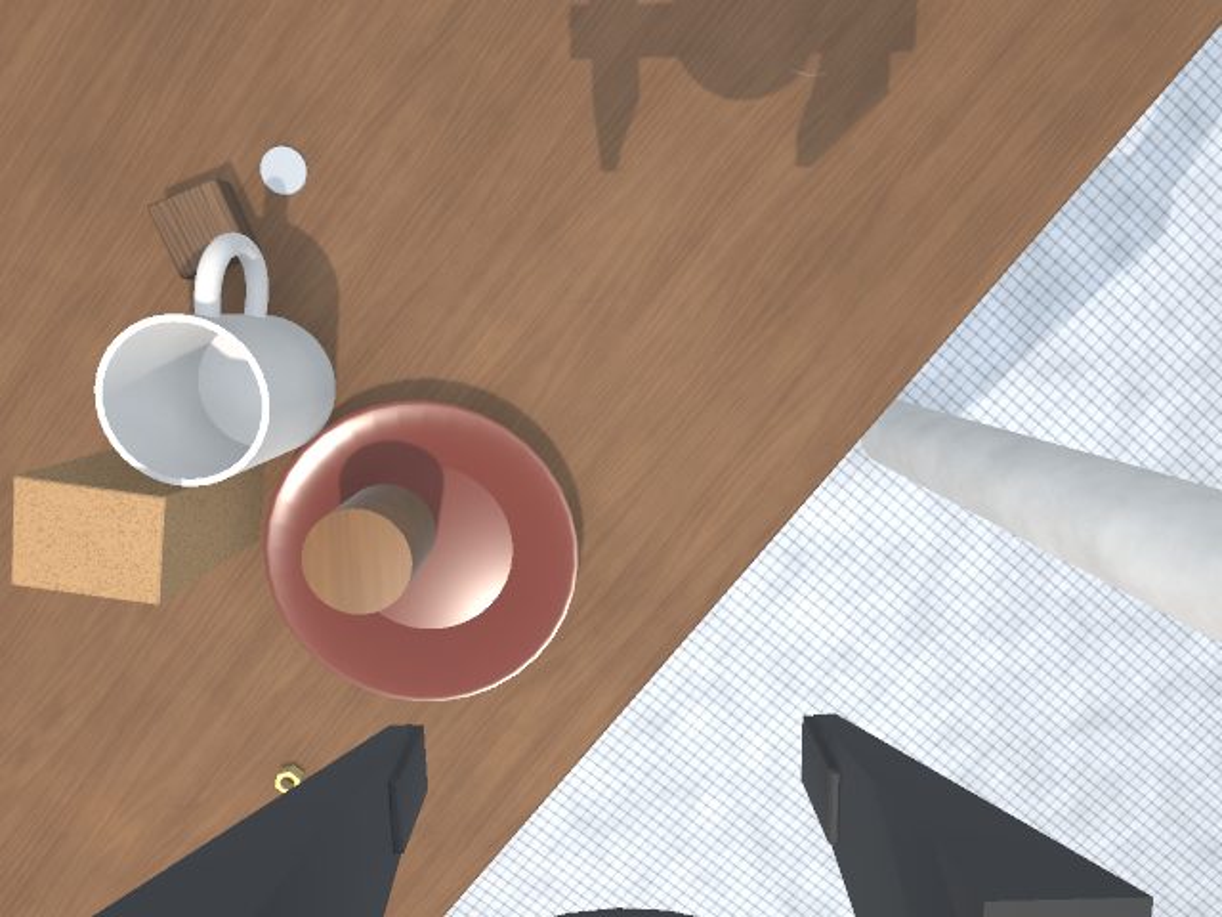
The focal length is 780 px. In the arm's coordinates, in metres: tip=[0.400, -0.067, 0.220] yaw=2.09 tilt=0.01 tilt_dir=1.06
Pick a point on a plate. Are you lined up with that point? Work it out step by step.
Plate: pixel (470, 570)
Spot straight below the gripper: (605, 475)
Offset right in the image: about -0.074 m
Offset up in the image: about -0.049 m
Image right, in the arm's axes = (cos(yaw), sin(yaw)) = (cos(2.09), sin(2.09)) = (-0.496, 0.868)
Image up, in the arm's axes = (-sin(yaw), cos(yaw)) = (-0.868, -0.496)
Move = offset right * image right + offset up * image up = -0.074 * (-0.496, 0.868) + (-0.049) * (-0.868, -0.496) = (0.079, -0.040) m
New position = tip + move = (0.400, -0.067) + (0.079, -0.040) = (0.479, -0.107) m
Length of the move = sqrt(0.079^2 + (-0.040)^2) = 0.089 m
Lined up (within 0.02 m)? 0.089 >= 0.02, so no
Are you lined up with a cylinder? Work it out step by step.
Cylinder: pixel (369, 549)
Spot straight below the gripper: (605, 475)
Offset right in the image: about -0.110 m
Offset up in the image: about -0.020 m
Image right, in the arm's axes = (cos(yaw), sin(yaw)) = (cos(2.09), sin(2.09)) = (-0.496, 0.868)
Image up, in the arm's axes = (-sin(yaw), cos(yaw)) = (-0.868, -0.496)
Move = offset right * image right + offset up * image up = -0.110 * (-0.496, 0.868) + (-0.020) * (-0.868, -0.496) = (0.072, -0.086) m
New position = tip + move = (0.400, -0.067) + (0.072, -0.086) = (0.472, -0.153) m
Length of the move = sqrt(0.072^2 + (-0.086)^2) = 0.112 m
Lined up (within 0.02 m)? 0.112 >= 0.02, so no
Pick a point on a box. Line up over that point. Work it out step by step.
Box: pixel (126, 528)
Spot straight below the gripper: (605, 475)
Offset right in the image: about -0.197 m
Offset up in the image: about 0.004 m
Image right, in the arm's axes = (cos(yaw), sin(yaw)) = (cos(2.09), sin(2.09)) = (-0.496, 0.868)
Image up, in the arm's axes = (-sin(yaw), cos(yaw)) = (-0.868, -0.496)
Move = offset right * image right + offset up * image up = -0.197 * (-0.496, 0.868) + 0.004 * (-0.868, -0.496) = (0.094, -0.173) m
New position = tip + move = (0.400, -0.067) + (0.094, -0.173) = (0.494, -0.240) m
Length of the move = sqrt(0.094^2 + (-0.173)^2) = 0.197 m
Lined up before the move (within 0.02 m)? 0.197 >= 0.02, so no
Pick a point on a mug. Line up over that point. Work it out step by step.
Mug: pixel (207, 388)
Spot straight below the gripper: (605, 475)
Offset right in the image: about -0.204 m
Offset up in the image: about 0.052 m
Image right, in the arm's axes = (cos(yaw), sin(yaw)) = (cos(2.09), sin(2.09)) = (-0.496, 0.868)
Image up, in the arm's axes = (-sin(yaw), cos(yaw)) = (-0.868, -0.496)
Move = offset right * image right + offset up * image up = -0.204 * (-0.496, 0.868) + 0.052 * (-0.868, -0.496) = (0.056, -0.203) m
New position = tip + move = (0.400, -0.067) + (0.056, -0.203) = (0.456, -0.270) m
Length of the move = sqrt(0.056^2 + (-0.203)^2) = 0.211 m
Lined up before the move (within 0.02 m)? 0.211 >= 0.02, so no
